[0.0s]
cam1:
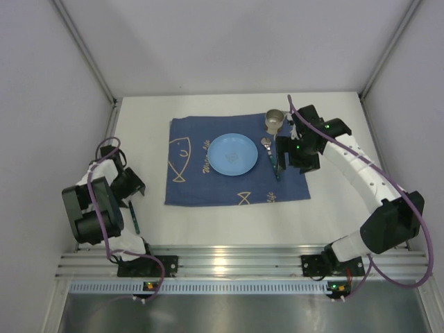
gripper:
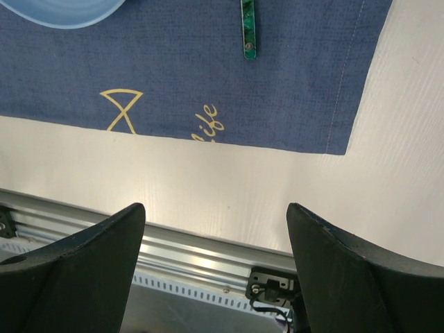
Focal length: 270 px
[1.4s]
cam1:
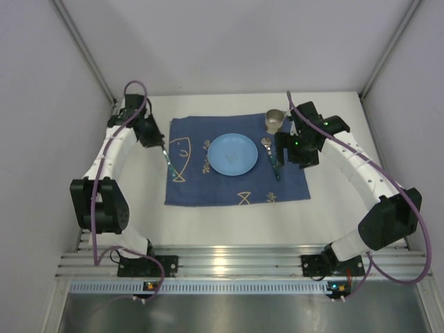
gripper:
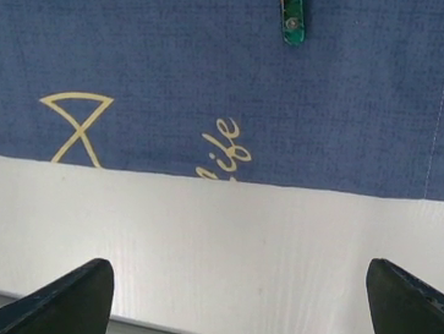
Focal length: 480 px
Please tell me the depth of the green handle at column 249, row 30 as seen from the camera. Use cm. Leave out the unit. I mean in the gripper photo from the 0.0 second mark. 23.3
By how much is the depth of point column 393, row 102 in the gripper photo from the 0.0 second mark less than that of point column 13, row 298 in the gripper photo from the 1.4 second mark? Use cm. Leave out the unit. 17.5
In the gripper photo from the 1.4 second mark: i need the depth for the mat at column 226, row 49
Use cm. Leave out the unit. 27.8
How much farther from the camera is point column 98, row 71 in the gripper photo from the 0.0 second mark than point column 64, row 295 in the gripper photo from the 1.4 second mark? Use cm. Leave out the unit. 17.6
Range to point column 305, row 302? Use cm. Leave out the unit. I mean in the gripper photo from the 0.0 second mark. 11.8
